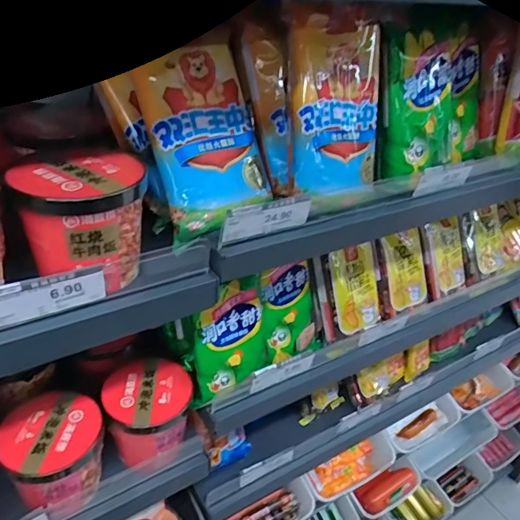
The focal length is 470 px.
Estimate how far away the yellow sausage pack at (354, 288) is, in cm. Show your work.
Endpoints: (349, 247), (361, 330)
True size ≈ 12.8 cm
Apparent size = √((361 − 349)² + (330 − 247)²) = 84 px
Distance = focal length × true size / apparent size = 470 × 12.8 / 84 = 71.6 cm
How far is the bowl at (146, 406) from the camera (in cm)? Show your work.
Endpoints: (141, 359), (141, 464)
True size ≈ 13.8 cm
Apparent size = 464 − 359 = 105 px
Distance = focal length × true size / apparent size = 470 × 13.8 / 105 = 61.8 cm
